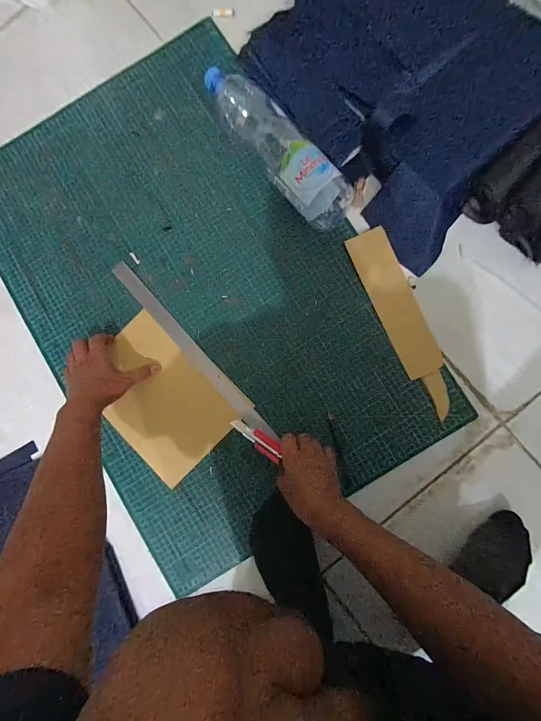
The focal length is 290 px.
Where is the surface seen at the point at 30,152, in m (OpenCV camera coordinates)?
(-0.462, -0.402, 0.549)

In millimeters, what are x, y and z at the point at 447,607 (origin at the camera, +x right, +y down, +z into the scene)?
(178, 248, 292)

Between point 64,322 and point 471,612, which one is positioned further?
point 64,322

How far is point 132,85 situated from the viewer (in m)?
0.543

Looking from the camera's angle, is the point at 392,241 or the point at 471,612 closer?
the point at 471,612

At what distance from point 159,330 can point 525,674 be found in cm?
58.9

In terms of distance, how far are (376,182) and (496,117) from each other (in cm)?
20.3

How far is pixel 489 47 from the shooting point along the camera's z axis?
480mm

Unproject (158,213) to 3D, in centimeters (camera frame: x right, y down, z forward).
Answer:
(-20.8, -27.5, 53.3)

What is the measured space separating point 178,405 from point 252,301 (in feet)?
0.750

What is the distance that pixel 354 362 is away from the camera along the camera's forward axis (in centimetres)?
50.2

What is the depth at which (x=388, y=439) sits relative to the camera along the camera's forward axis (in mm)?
488

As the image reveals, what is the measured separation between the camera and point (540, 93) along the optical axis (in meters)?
0.463

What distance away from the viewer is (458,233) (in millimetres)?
507

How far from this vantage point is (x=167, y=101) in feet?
1.783

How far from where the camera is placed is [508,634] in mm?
259

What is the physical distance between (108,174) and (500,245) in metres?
0.738

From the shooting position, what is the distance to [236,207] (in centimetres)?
52.7

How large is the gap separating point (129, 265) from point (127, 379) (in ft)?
0.718

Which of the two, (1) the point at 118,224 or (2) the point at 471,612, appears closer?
(2) the point at 471,612

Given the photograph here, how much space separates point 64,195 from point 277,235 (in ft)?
1.363
